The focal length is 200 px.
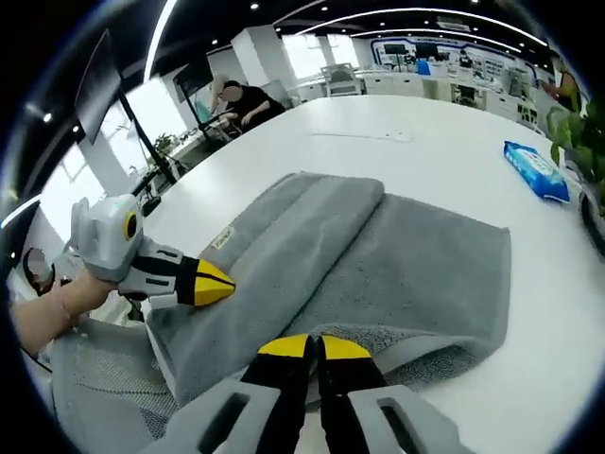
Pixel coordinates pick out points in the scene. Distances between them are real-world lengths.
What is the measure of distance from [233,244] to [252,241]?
0.03 metres

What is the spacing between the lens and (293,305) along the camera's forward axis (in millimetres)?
175

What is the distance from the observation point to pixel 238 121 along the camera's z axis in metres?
1.68

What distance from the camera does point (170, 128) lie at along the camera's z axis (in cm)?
255.3

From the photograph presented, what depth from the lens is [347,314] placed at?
0.16 metres

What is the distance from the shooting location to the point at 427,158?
29.6 centimetres

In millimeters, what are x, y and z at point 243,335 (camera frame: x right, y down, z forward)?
(-64, 88, 164)

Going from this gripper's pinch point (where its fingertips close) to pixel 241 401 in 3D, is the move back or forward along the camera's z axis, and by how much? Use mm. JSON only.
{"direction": "back", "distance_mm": 79}

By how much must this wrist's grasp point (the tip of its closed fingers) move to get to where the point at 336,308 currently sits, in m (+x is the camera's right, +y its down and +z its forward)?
(0.011, 0.005, 0.042)

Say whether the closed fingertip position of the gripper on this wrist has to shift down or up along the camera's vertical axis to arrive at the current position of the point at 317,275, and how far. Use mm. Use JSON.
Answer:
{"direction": "up", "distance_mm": 22}

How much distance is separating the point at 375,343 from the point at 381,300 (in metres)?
0.04

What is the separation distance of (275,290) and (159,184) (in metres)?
1.96

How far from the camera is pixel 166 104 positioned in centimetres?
228.7

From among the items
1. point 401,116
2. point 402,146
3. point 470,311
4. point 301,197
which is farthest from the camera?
point 401,116

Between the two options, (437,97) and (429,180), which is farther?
(437,97)

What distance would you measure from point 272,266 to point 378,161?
0.851 ft

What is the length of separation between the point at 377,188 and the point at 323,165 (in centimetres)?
14.7

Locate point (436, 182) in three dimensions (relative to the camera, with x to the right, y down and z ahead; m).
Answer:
(0.187, -0.089, 0.248)

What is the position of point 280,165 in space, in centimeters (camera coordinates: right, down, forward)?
(-6.8, -16.7, 41.2)

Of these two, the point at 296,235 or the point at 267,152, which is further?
the point at 267,152

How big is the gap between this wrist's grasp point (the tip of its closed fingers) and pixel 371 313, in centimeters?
5.1

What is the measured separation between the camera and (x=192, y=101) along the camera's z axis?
122.0cm

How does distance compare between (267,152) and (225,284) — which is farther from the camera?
(267,152)

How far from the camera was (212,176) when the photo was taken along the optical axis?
51.6 centimetres

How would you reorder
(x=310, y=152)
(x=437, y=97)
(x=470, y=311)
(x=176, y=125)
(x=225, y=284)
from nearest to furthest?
(x=470, y=311) → (x=225, y=284) → (x=310, y=152) → (x=437, y=97) → (x=176, y=125)

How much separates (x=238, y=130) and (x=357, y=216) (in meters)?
2.06

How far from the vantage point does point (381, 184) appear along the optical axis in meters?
0.25
